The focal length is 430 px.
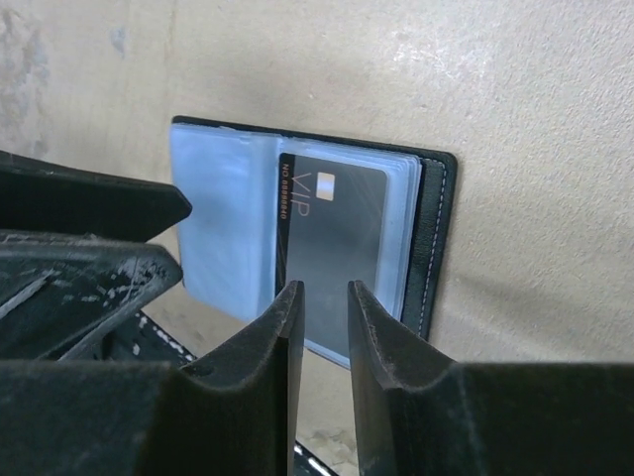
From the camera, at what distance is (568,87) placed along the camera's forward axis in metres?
0.13

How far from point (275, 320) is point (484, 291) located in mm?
89

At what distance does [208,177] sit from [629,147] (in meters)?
0.17

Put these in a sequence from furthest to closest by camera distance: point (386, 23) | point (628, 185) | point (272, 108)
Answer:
point (272, 108) > point (386, 23) > point (628, 185)

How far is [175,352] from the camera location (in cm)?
29.9

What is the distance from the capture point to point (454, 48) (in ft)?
0.47

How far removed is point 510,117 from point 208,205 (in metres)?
0.14

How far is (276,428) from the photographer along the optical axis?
0.07 metres

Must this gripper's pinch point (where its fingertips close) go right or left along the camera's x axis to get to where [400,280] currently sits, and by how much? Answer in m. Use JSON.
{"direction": "right", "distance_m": 0.030}

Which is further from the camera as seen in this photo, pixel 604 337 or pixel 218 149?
pixel 218 149

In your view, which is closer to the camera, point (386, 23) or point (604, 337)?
point (604, 337)

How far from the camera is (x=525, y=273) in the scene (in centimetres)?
14.6

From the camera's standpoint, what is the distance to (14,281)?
118mm

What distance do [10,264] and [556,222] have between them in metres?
0.16

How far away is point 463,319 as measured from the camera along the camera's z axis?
6.45 inches

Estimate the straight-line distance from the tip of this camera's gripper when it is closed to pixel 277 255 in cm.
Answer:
5.8

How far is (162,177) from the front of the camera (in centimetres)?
26.2

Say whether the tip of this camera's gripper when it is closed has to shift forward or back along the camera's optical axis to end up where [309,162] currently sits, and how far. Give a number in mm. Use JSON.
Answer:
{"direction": "forward", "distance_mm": 30}

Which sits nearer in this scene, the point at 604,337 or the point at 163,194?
the point at 604,337

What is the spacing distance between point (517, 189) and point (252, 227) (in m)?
0.12

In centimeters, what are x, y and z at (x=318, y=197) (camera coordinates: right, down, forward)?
(0.1, -1.7, 18.1)

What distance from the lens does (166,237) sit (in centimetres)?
27.2

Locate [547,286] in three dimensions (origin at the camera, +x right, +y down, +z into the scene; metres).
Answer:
(0.078, 0.016, 0.142)

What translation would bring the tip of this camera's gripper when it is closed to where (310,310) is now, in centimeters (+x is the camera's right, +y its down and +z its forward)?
(-0.6, 1.6, 4.9)

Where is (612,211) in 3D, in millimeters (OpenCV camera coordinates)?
(89, -8, 126)

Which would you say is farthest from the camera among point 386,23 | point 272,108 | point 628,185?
point 272,108

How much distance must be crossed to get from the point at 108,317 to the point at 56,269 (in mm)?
21
